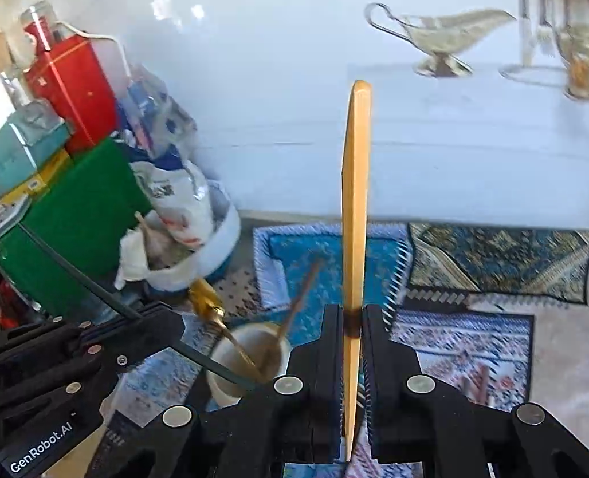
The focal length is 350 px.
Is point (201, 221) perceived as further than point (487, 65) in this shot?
Yes

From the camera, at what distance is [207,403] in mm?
411

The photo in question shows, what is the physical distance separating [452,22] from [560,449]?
1.027ft

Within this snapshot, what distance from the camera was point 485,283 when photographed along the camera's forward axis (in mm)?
397

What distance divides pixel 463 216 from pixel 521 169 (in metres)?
0.10

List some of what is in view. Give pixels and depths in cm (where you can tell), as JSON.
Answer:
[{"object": "patterned cloth", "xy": [557, 309], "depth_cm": 32.6}, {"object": "light wooden chopstick", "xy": [358, 194]}, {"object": "green box", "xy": [75, 217], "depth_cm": 48.7}, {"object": "white cup", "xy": [244, 355], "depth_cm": 35.4}]

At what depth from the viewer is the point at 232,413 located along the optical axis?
75mm

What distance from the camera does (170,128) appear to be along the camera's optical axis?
0.40 m

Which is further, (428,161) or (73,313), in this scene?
(73,313)

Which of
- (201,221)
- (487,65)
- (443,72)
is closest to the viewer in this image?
(487,65)

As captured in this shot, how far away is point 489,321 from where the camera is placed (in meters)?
0.36

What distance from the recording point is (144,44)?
41.2 centimetres

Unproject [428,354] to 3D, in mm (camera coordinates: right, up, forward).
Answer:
(148, -133, 364)

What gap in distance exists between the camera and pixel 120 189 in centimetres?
54.9

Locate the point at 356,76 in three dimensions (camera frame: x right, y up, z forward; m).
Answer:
(0.059, 0.165, 0.329)

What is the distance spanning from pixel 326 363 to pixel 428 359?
32.3cm

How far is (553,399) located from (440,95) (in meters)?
0.34

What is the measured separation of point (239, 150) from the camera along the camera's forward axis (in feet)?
1.61
